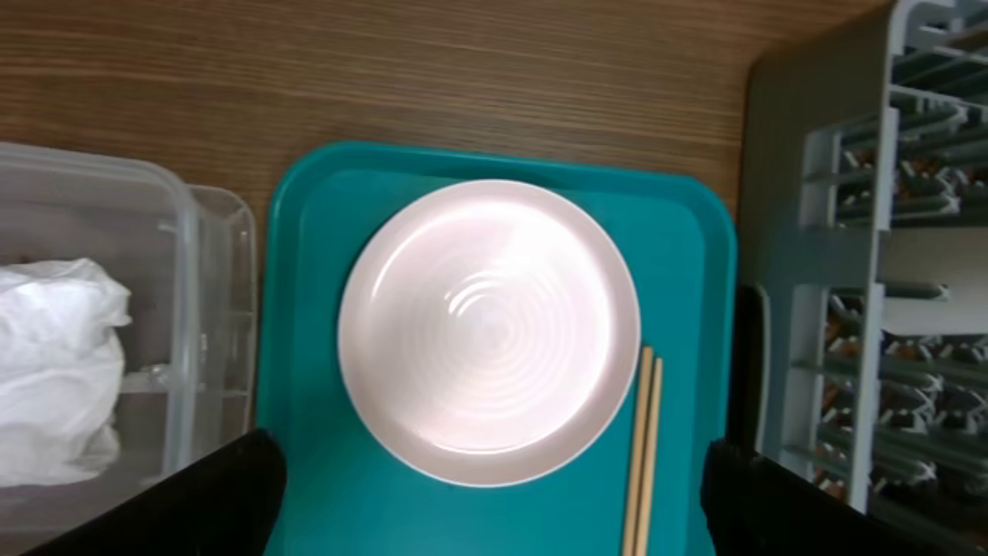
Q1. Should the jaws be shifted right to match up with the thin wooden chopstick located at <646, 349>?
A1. Yes

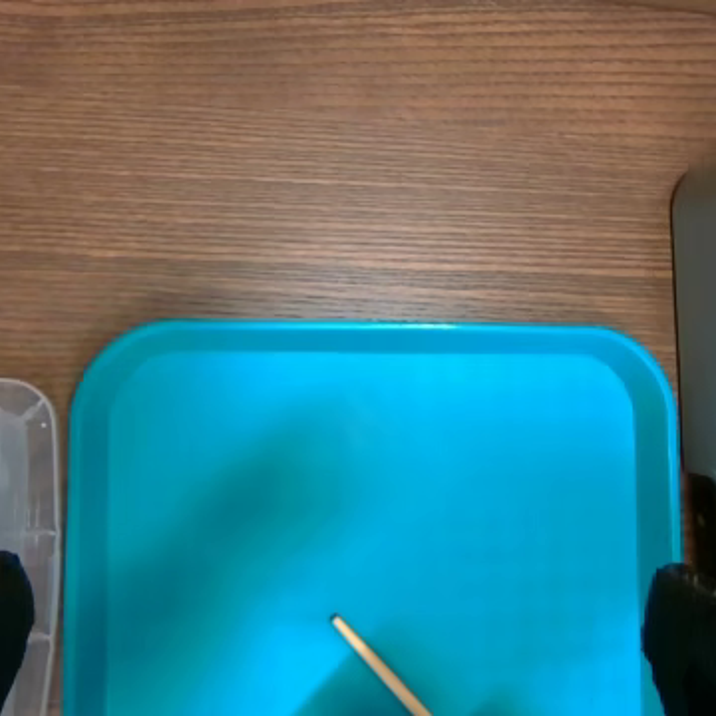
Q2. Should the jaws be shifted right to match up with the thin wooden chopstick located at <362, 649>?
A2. Yes

